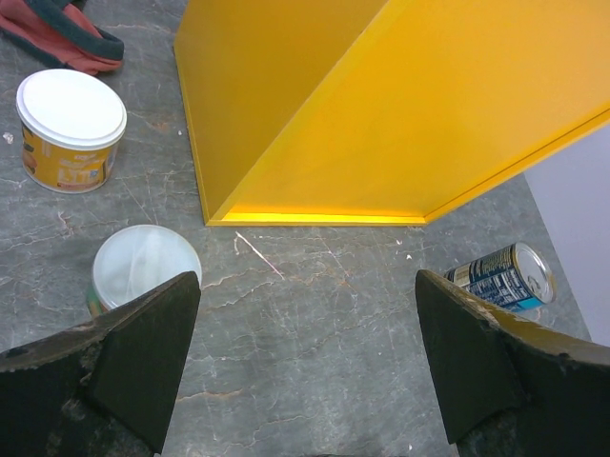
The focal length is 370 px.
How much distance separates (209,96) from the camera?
1.153ft

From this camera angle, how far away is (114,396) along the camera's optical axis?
85 mm

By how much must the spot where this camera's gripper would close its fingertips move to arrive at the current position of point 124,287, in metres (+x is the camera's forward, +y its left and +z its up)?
(0.082, 0.114, -0.018)

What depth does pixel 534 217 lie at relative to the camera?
0.834 m

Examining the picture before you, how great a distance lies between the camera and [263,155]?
0.276 meters

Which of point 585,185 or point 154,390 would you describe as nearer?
point 154,390

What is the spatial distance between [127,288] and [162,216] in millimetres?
120

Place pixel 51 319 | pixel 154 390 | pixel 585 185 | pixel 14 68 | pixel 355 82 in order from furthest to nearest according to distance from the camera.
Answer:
pixel 585 185, pixel 14 68, pixel 51 319, pixel 355 82, pixel 154 390

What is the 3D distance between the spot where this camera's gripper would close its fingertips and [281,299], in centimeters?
23.1

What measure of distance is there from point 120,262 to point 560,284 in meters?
0.838

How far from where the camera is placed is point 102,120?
26.6 cm

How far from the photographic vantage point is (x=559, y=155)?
0.891 m

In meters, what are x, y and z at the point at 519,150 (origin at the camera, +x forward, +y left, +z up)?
(0.414, -0.234, 0.087)

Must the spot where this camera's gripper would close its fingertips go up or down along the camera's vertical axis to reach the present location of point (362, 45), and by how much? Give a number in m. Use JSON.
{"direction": "up", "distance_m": 0.116}

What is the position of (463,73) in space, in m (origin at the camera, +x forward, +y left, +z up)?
(0.254, -0.105, 0.106)

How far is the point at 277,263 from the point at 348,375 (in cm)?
13.5

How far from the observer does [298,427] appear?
326mm

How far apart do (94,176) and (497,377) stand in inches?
12.24

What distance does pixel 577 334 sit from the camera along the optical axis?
708 millimetres

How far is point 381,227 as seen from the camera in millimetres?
510

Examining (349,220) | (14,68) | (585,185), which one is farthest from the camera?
(585,185)

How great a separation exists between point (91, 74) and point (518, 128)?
1.354 feet

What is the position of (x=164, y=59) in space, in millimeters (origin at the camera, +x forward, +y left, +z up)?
(422, 168, 193)

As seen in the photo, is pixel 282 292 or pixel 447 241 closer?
pixel 282 292

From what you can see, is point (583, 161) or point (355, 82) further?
point (583, 161)

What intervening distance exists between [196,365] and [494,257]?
381 millimetres

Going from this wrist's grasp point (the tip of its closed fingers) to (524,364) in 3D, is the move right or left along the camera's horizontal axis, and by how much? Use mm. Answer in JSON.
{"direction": "right", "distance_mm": 44}
